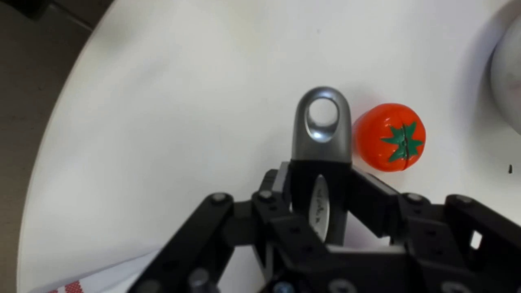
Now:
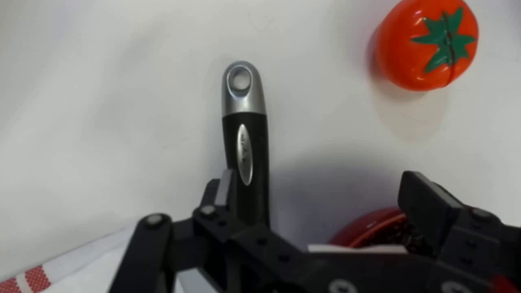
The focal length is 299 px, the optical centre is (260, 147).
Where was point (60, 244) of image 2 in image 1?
[90, 264]
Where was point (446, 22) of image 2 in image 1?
[404, 131]
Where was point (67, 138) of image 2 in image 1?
[114, 179]
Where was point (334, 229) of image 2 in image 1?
hidden
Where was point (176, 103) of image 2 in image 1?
[203, 159]
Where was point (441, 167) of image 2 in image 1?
hidden
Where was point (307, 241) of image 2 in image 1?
hidden
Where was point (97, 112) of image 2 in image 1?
[141, 160]
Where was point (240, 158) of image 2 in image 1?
moved
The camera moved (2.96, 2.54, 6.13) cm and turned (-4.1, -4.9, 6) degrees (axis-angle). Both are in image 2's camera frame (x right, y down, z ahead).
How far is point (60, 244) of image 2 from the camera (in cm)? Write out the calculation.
Match in image 1: (90, 264)
Lens distortion: small
Corrected for the turn = (90, 264) rotated by (4.1, 4.9, -6) degrees = (137, 250)
Shift in x = 137 - 60 = 77 px
Pixels from centre = 137 - 260 = -123 px
Depth = (focal length * move right - pixels from centre * move ahead) / shift = (299 * 2.96 - (-123) * 6.13) / 77 = (885.04 - (-753.99)) / 77 = 1639.03 / 77 = 21.3 cm
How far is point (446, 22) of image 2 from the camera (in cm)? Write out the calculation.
Match in image 1: (404, 131)
Lens distortion: small
Corrected for the turn = (404, 131) rotated by (4.1, 4.9, -6) degrees = (435, 91)
Shift in y = 91 - 22 = 69 px
Pixels from centre = 91 - 147 = -56 px
Depth = (focal length * move down - pixels from centre * move ahead) / shift = (299 * 2.54 - (-56) * 6.13) / 69 = (759.46 - (-343.28)) / 69 = 1102.74 / 69 = 16.0 cm
